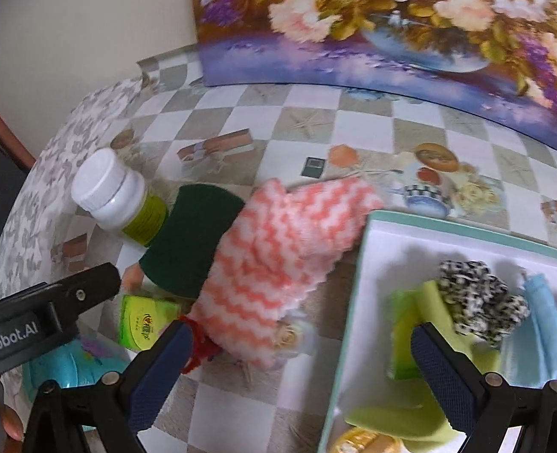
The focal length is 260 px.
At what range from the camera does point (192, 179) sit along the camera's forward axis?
0.894 feet

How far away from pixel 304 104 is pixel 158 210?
209 millimetres

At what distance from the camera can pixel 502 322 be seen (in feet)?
0.401

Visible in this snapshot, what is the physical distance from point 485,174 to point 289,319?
0.254m

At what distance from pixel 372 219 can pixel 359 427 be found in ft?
0.503

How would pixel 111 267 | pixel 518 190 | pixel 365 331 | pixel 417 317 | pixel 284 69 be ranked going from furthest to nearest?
pixel 284 69 > pixel 518 190 > pixel 365 331 > pixel 417 317 > pixel 111 267

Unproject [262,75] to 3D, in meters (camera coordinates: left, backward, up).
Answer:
(0.025, -0.324, 0.212)

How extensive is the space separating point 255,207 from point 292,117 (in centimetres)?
16.1

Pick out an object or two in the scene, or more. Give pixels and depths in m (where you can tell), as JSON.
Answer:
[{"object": "light blue cloth", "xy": [542, 328]}, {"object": "black-and-white spotted scrunchie", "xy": [482, 302]}, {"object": "floral painting", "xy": [401, 17]}, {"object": "white box", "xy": [384, 239], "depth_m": 0.202}]

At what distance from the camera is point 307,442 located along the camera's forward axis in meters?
0.146

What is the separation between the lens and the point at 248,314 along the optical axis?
0.175m

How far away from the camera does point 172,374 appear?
83 millimetres

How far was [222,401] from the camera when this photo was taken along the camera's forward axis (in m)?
0.170

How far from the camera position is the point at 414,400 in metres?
0.143

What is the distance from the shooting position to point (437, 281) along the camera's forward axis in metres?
0.150

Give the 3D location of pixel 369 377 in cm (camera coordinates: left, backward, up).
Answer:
(-6.5, -15.9, -10.9)

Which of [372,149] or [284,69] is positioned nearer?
[372,149]

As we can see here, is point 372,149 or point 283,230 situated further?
point 372,149
